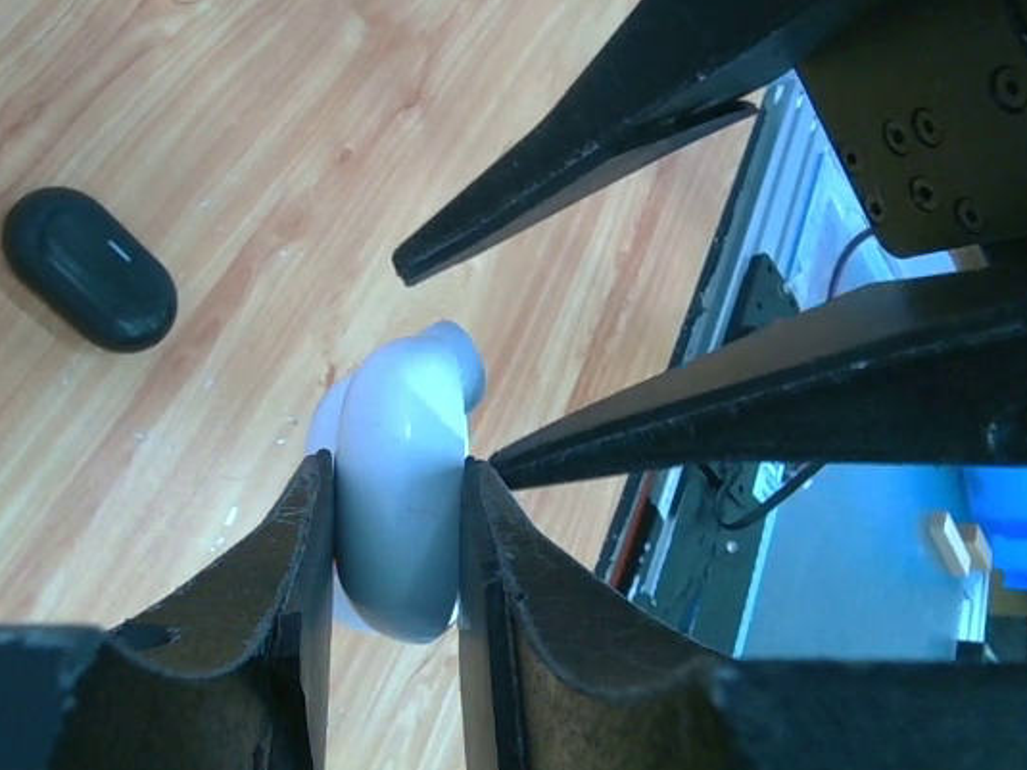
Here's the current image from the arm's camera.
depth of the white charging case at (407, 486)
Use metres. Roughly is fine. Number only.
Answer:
0.13
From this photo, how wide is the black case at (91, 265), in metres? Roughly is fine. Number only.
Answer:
0.04
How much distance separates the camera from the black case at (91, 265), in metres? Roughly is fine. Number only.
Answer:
0.29
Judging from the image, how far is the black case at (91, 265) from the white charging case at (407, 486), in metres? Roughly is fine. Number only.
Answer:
0.20
